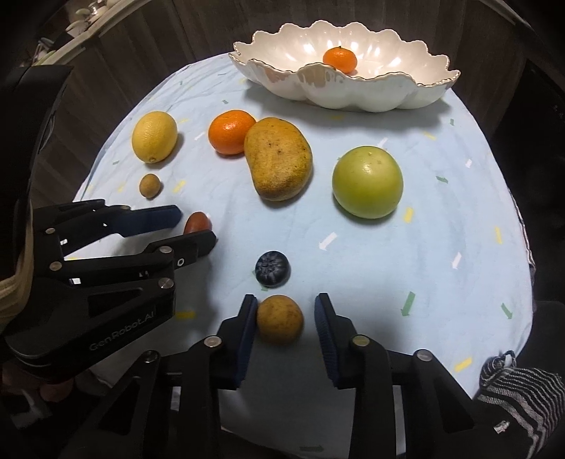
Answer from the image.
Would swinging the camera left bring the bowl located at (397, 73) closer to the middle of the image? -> no
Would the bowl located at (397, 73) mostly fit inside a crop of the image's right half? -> yes
